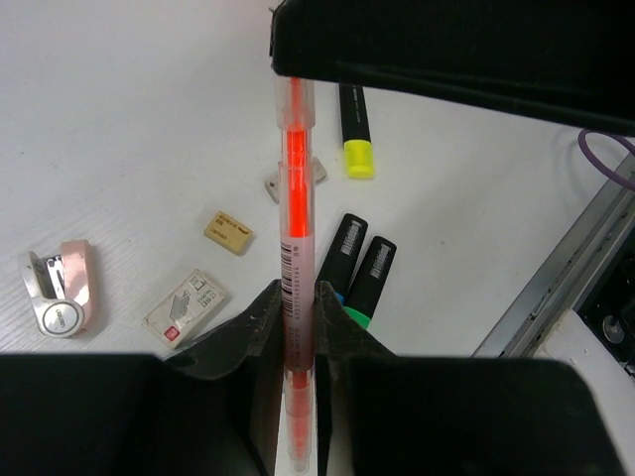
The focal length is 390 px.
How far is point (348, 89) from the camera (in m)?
0.38
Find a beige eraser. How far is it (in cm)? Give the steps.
Pixel: (228, 232)
Opposite edges: (210, 222), (246, 243)
Apparent size = √((246 - 210)² + (243 - 222)²) = 42 px
Real size ≈ 3.3 cm
Depth = focal length × real size / apparent size = 390 × 3.3 / 42 = 30.6 cm
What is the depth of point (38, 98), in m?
0.30
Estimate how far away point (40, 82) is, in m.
0.30
